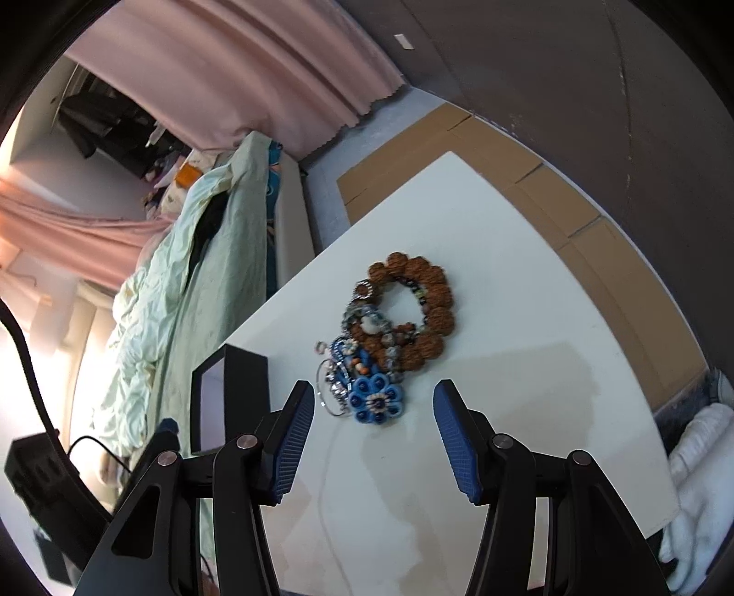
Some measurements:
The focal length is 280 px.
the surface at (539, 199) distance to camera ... 0.602 m.
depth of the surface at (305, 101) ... 1.135 m.
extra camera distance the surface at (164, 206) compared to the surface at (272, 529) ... 1.179 m.
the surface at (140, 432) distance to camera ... 0.641 m.
